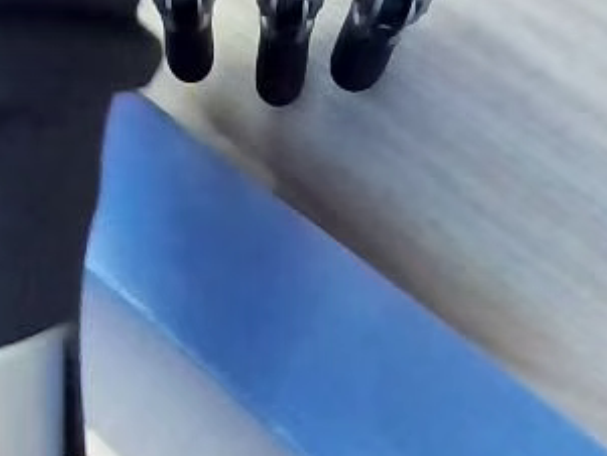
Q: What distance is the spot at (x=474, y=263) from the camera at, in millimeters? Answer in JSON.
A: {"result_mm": 187}
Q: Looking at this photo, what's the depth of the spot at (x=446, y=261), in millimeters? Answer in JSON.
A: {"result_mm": 191}
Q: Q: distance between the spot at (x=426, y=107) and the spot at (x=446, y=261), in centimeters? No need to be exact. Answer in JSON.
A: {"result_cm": 5}
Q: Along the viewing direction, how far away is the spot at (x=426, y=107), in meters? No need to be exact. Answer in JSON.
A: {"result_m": 0.17}
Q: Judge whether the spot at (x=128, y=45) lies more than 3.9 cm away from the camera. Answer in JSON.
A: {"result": true}
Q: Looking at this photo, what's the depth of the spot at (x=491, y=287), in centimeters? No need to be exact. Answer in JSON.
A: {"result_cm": 19}
